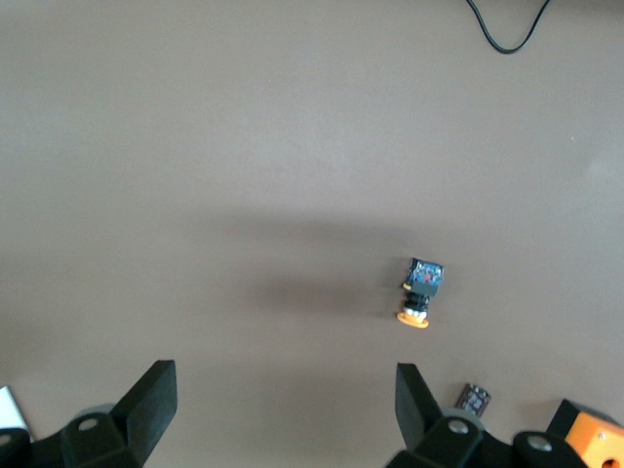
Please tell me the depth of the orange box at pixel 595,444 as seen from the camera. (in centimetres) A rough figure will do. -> 44
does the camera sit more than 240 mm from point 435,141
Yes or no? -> Yes.
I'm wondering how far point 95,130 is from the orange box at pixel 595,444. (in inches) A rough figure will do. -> 28
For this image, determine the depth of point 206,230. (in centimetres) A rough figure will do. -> 48
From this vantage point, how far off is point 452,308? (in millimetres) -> 487
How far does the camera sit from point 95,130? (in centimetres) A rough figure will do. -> 46
